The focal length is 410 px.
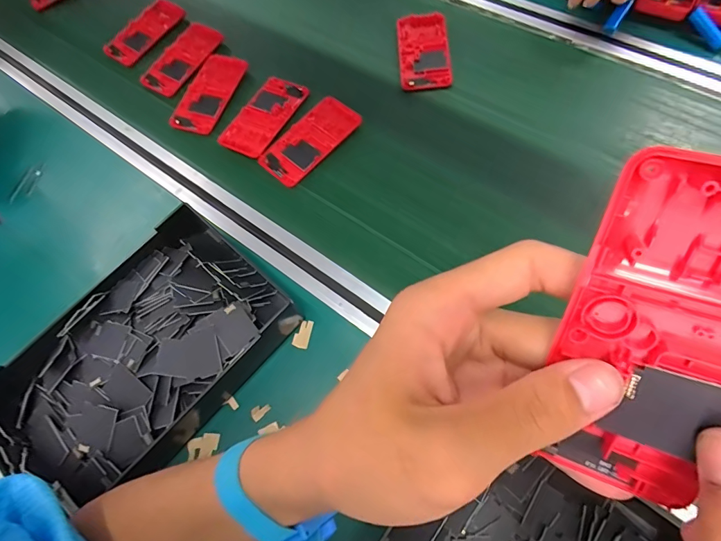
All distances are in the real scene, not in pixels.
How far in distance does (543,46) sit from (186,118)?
1.516 feet

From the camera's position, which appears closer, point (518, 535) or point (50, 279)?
point (518, 535)

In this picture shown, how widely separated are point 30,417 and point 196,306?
0.17 metres

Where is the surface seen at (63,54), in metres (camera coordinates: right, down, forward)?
(-0.491, -0.357, 0.675)

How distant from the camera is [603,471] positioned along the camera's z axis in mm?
158

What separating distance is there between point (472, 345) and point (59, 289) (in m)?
0.64

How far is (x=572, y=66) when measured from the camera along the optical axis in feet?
1.63

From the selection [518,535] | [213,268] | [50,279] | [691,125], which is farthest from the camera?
[50,279]

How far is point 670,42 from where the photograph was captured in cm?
49.0

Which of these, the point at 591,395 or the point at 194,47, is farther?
the point at 194,47

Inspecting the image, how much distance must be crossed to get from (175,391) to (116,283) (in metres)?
0.13

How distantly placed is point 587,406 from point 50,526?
0.914 ft

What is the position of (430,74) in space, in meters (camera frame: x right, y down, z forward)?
(0.086, -0.241, 0.501)

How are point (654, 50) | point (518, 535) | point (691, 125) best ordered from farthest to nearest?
1. point (654, 50)
2. point (691, 125)
3. point (518, 535)

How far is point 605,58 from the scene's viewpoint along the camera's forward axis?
0.49 metres

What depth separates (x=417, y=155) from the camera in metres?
0.48

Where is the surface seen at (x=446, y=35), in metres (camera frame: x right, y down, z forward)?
(0.111, -0.304, 0.529)

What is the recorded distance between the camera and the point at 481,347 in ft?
0.54

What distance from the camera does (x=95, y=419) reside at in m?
0.33

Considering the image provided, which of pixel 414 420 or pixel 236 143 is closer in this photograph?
pixel 414 420

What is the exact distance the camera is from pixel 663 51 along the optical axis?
490 mm

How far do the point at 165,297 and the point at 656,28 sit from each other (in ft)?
2.09

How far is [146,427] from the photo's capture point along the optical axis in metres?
0.33
